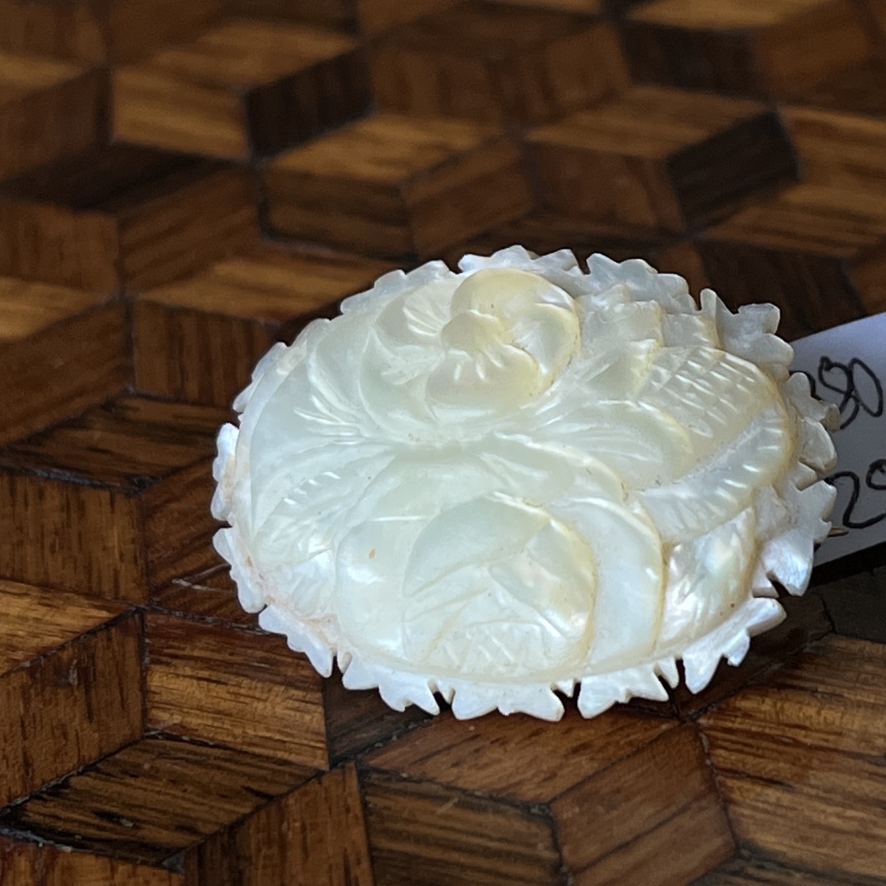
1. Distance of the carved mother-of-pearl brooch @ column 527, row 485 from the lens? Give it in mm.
125 millimetres
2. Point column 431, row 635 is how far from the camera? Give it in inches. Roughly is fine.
5 inches
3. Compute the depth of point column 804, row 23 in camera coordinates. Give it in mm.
179 millimetres
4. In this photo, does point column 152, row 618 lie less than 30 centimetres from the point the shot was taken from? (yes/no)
yes
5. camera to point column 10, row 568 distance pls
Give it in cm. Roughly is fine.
14 centimetres
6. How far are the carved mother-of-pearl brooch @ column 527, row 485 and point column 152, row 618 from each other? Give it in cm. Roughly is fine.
3 centimetres
